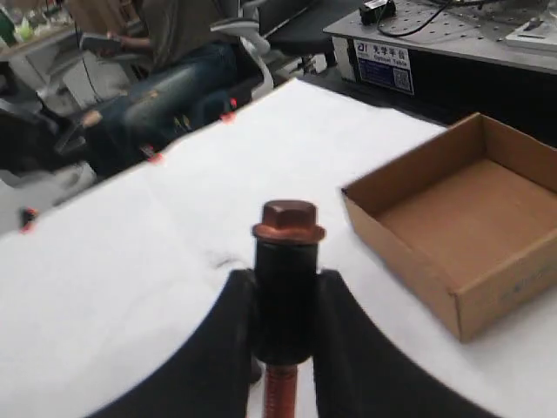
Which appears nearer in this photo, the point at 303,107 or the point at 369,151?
the point at 369,151

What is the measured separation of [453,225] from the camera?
1.197ft

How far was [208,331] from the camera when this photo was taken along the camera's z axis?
0.278 feet

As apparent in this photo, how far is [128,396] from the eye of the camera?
2.49 inches

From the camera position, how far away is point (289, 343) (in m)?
0.109

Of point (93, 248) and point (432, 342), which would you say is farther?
point (93, 248)

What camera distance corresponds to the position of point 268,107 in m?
0.678

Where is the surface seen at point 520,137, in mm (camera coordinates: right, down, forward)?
(197, -45, 359)

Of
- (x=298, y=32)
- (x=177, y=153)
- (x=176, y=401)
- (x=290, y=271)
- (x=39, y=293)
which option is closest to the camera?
(x=176, y=401)

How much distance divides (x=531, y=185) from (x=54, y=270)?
0.514 m

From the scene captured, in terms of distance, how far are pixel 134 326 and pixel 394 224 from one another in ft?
0.840

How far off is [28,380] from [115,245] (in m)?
0.168

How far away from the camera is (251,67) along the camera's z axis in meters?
1.766

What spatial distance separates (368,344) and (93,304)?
1.380 feet

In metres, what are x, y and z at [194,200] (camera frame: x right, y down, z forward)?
(-0.112, 0.013, 0.531)

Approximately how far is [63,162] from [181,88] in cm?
56.2

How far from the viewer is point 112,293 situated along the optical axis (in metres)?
0.441

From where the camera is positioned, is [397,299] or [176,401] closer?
[176,401]

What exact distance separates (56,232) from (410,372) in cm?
60.3

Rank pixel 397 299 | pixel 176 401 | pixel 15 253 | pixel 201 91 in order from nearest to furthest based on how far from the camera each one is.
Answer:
1. pixel 176 401
2. pixel 397 299
3. pixel 15 253
4. pixel 201 91

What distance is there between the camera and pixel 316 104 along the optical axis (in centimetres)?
63.1

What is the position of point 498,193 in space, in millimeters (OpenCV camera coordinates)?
(188, 3, 376)

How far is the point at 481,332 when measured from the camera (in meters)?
0.288
